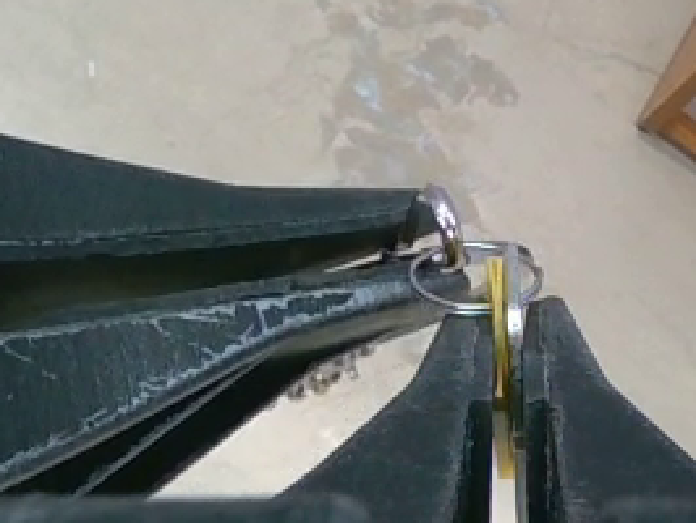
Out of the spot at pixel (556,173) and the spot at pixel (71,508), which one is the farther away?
the spot at pixel (556,173)
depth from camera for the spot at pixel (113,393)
128 mm
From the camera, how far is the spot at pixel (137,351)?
132 mm
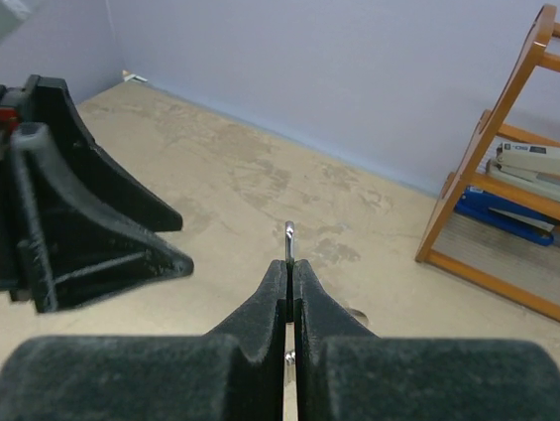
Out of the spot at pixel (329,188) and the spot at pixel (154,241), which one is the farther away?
the spot at pixel (329,188)
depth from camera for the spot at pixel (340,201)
610 mm
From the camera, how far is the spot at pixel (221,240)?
535 mm
